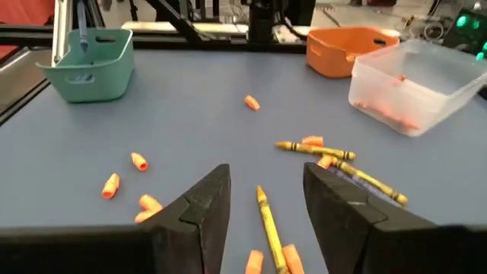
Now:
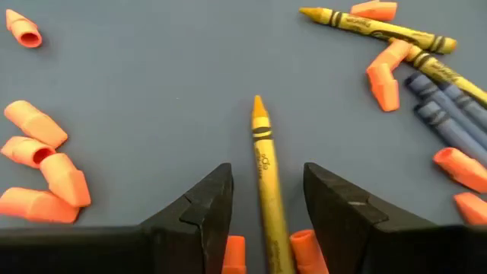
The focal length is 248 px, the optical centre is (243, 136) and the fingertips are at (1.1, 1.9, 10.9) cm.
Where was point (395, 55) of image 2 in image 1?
[325, 162]
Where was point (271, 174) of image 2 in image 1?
[270, 222]
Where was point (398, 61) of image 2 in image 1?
[327, 165]
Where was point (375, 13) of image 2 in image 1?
[313, 142]
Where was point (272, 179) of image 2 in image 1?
[271, 225]
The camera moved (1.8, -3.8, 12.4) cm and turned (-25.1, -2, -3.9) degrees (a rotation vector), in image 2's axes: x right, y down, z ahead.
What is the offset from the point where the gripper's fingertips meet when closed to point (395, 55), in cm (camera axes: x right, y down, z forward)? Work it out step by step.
Match in image 1: (325, 162)
Lens distortion: small
Corrected for the turn = (325, 162) rotated by (25.1, 2, 3.9) degrees = (341, 56)
Shift in x = 341 - 395 = -54 px
Pixels from centre = 341 - 243 = 98 px
Depth = (focal length * move right - pixels from centre * move ahead) / shift = (248 * 1.8 - 98 * 12.4) / (-54) = (446.4 - 1215.2) / (-54) = -768.8 / (-54) = 14.2 cm
Right of the camera = (x - centre x) * depth / focal length = (395 - 243) * 14.2 / 248 = 8.7 cm
Down from the camera = (y - centre y) * depth / focal length = (55 - 136) * 14.2 / 248 = -4.6 cm
From the fingertips = (right, down, depth) - fingertips = (8.7, -4.6, 14.2) - (1.1, 1.9, 10.9) = (7.6, -6.5, 3.3) cm
If I closed now, would that point be between the fingertips? no
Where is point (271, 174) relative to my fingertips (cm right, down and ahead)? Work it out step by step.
Match in image 1: (270, 222)
Lens distortion: small
Corrected for the turn = (270, 222) rotated by (25.1, 2, 3.9) degrees = (275, 112)
Shift in y = 112 - 174 = -62 px
Pixels from centre = 112 - 136 = -24 px
Depth = (focal length * move down - pixels from centre * move ahead) / shift = (248 * (-3.8) - (-24) * 12.4) / (-62) = (-942.4 - (-297.6)) / (-62) = -644.8 / (-62) = 10.4 cm
Right of the camera = (x - centre x) * depth / focal length = (271 - 243) * 10.4 / 248 = 1.2 cm
Down from the camera = (y - centre y) * depth / focal length = (174 - 136) * 10.4 / 248 = 1.6 cm
From the fingertips = (right, down, depth) - fingertips = (1.2, 1.6, 10.4) - (1.1, 1.9, 10.9) = (0.1, -0.3, -0.5) cm
If I closed now, would that point be between the fingertips? yes
